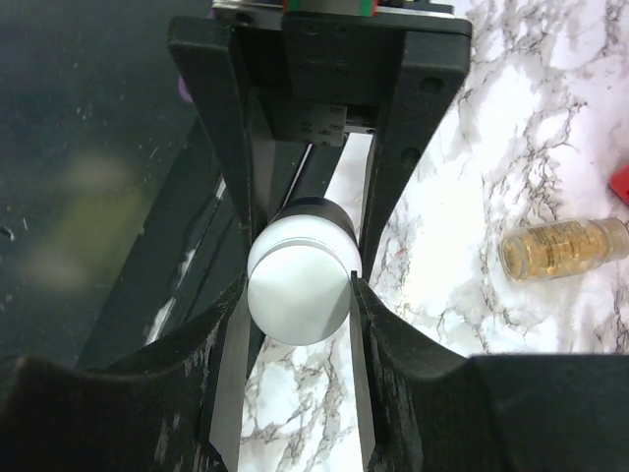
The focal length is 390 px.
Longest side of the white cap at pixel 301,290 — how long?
~5.3 cm
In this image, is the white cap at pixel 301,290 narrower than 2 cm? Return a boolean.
false
